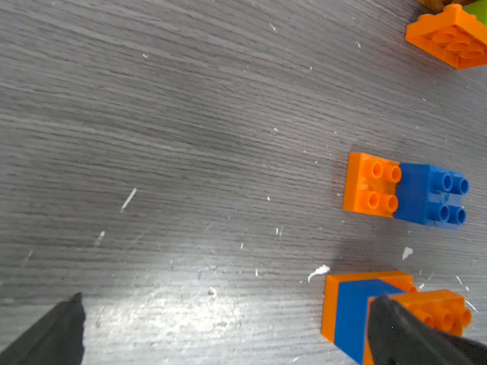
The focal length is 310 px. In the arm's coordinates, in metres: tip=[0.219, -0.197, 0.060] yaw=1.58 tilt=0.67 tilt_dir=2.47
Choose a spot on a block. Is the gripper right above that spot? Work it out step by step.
Block: pixel (374, 173)
Where the gripper would land: (174, 270)
Gap right in the picture ≈ 0.114 m
Gap up in the picture ≈ 0.038 m
Picture right, in the arm's axes = (cos(yaw), sin(yaw)) = (cos(1.58), sin(1.58)) = (-0.009, 1.000)
Picture up, in the arm's axes = (-sin(yaw), cos(yaw)) = (-1.000, -0.009)
Move = gap right × picture right + gap up × picture up = 0.114 × (-0.009, 1.000) + 0.038 × (-1.000, -0.009) = (-0.039, 0.114) m
Target = tip + move = (0.219, -0.197) + (-0.039, 0.114) = (0.180, -0.083) m
Distance to move = √((-0.039)² + 0.114²) = 0.120 m
Lined up (within 0.02 m)? 0.120 ≥ 0.02, so no
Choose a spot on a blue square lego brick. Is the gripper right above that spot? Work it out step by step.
Blue square lego brick: pixel (432, 188)
Where the gripper would land: (174, 270)
Gap right in the picture ≈ 0.138 m
Gap up in the picture ≈ 0.031 m
Picture right, in the arm's axes = (cos(yaw), sin(yaw)) = (cos(1.58), sin(1.58)) = (-0.009, 1.000)
Picture up, in the arm's axes = (-sin(yaw), cos(yaw)) = (-1.000, -0.009)
Move = gap right × picture right + gap up × picture up = 0.138 × (-0.009, 1.000) + 0.031 × (-1.000, -0.009) = (-0.032, 0.138) m
Target = tip + move = (0.219, -0.197) + (-0.032, 0.138) = (0.187, -0.059) m
Distance to move = √((-0.032)² + 0.138²) = 0.142 m
Lined up (within 0.02 m)? 0.142 ≥ 0.02, so no
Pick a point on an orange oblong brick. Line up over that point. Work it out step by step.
Orange oblong brick: pixel (438, 307)
Where the gripper would land: (174, 270)
Gap right in the picture ≈ 0.123 m
Gap up in the picture ≈ -0.023 m
Picture right, in the arm's axes = (cos(yaw), sin(yaw)) = (cos(1.58), sin(1.58)) = (-0.009, 1.000)
Picture up, in the arm's axes = (-sin(yaw), cos(yaw)) = (-1.000, -0.009)
Move = gap right × picture right + gap up × picture up = 0.123 × (-0.009, 1.000) + (-0.023) × (-1.000, -0.009) = (0.022, 0.123) m
Target = tip + move = (0.219, -0.197) + (0.022, 0.123) = (0.241, -0.074) m
Distance to move = √(0.022² + 0.123²) = 0.125 m
Lined up before moving (within 0.02 m)? 0.125 ≥ 0.02, so no
